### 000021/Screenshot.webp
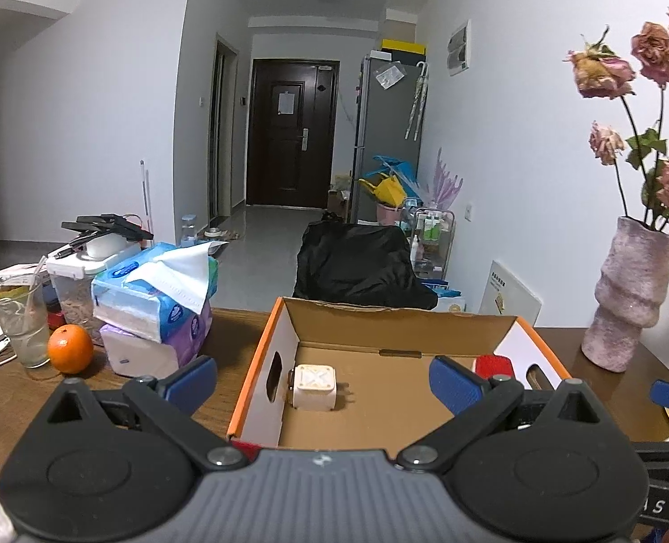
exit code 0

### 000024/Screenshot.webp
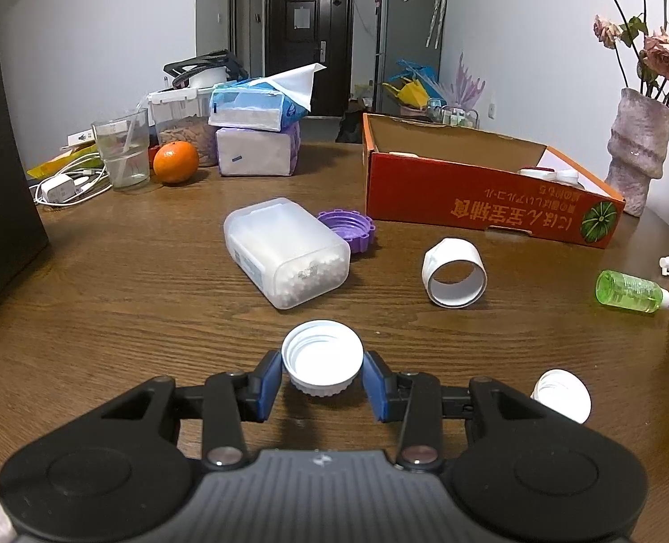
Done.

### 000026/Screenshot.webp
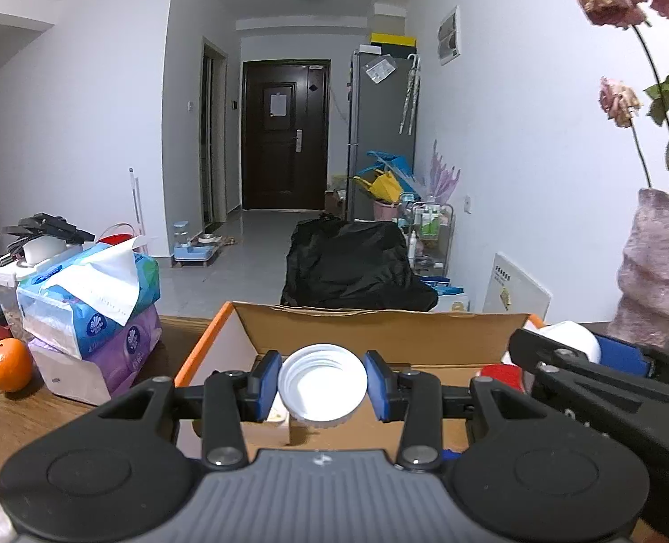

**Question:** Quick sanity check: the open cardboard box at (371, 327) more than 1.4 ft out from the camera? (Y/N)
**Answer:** N

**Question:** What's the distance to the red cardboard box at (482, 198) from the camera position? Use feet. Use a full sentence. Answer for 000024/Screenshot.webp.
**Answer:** The depth of the red cardboard box at (482, 198) is 1.0 ft.

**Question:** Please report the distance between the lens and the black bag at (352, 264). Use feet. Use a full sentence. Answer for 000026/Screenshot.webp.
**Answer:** Relative to the camera, the black bag at (352, 264) sits at a depth of 4.5 ft.

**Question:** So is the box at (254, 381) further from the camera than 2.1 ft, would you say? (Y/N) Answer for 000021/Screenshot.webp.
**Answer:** N

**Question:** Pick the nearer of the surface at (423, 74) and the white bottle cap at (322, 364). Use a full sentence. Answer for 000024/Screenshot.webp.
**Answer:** Of the surface at (423, 74) and the white bottle cap at (322, 364), the one in front from the camera's view is the white bottle cap at (322, 364).

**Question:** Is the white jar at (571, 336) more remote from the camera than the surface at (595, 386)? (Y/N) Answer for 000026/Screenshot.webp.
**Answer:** Y

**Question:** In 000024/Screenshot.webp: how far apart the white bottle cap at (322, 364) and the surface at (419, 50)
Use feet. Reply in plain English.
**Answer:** Straight-line distance, the white bottle cap at (322, 364) to the surface at (419, 50): 9.9 ft.

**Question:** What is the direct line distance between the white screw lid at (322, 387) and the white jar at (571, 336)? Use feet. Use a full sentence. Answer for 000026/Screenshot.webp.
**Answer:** The 3D distance between the white screw lid at (322, 387) and the white jar at (571, 336) comes to 0.4 ft.

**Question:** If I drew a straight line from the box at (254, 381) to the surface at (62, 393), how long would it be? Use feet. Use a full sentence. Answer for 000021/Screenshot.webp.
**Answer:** The actual distance between the box at (254, 381) and the surface at (62, 393) is close to 0.7 ft.

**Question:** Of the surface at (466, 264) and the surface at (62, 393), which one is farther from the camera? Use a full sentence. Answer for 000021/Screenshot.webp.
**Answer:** Measured from the camera, the farther of the surface at (62, 393) and the surface at (466, 264) is the surface at (466, 264).

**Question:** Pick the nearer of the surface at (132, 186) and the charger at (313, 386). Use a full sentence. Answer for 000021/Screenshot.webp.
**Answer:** Between the surface at (132, 186) and the charger at (313, 386), the one more in the foreground is the charger at (313, 386).

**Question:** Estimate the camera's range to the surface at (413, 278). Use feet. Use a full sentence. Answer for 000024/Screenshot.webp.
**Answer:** The surface at (413, 278) lies at roughly 0.8 ft from the camera.

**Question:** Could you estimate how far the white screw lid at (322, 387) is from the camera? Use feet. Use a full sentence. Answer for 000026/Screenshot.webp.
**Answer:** The z-distance from the camera to the white screw lid at (322, 387) is 0.4 ft.

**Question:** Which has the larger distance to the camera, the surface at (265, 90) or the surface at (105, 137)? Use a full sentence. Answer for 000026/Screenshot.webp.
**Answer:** Of the pair the surface at (265, 90) and the surface at (105, 137), the one farther out is the surface at (265, 90).

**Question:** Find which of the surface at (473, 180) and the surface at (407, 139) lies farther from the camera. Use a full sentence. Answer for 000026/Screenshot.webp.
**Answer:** Of the surface at (473, 180) and the surface at (407, 139), the one sitting further away is the surface at (407, 139).

